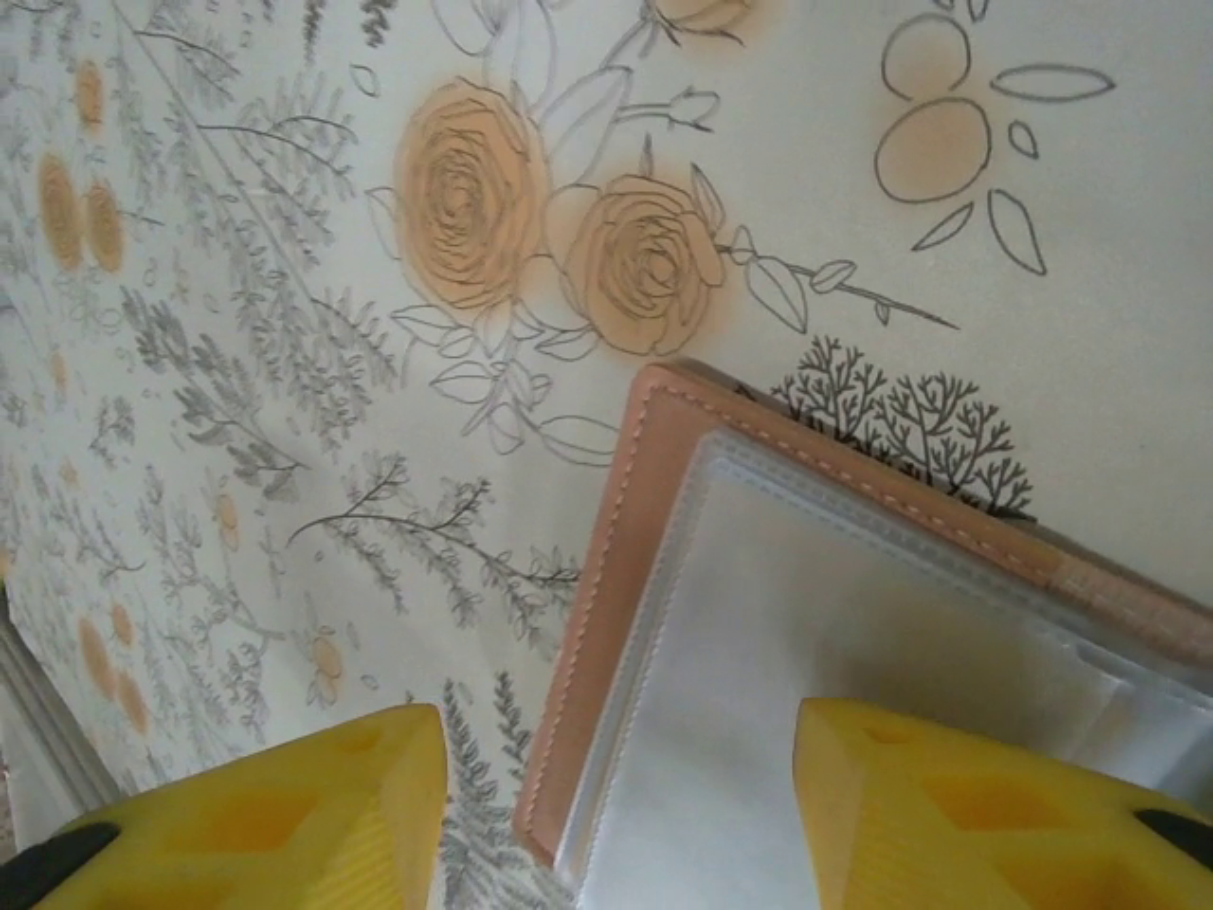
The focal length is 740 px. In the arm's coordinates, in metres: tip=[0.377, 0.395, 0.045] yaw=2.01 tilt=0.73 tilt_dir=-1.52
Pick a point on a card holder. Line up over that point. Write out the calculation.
Card holder: at (853, 647)
Spot straight below the gripper: (717, 669)
Gap right in the image ≈ 0.021 m
Gap up in the image ≈ 0.009 m
Image right, in the arm's axes = (cos(yaw), sin(yaw)) = (cos(2.01), sin(2.01)) = (-0.425, 0.905)
Image up, in the arm's axes = (-sin(yaw), cos(yaw)) = (-0.905, -0.425)
Move = gap right · image right + gap up · image up = 0.021 · (-0.425, 0.905) + 0.009 · (-0.905, -0.425) = (-0.017, 0.015) m
Goal = tip + move = (0.377, 0.395) + (-0.017, 0.015) = (0.360, 0.410) m
Distance to move = √((-0.017)² + 0.015²) = 0.023 m
Lined up to begin with (within 0.02 m)? 0.023 ≥ 0.02, so no
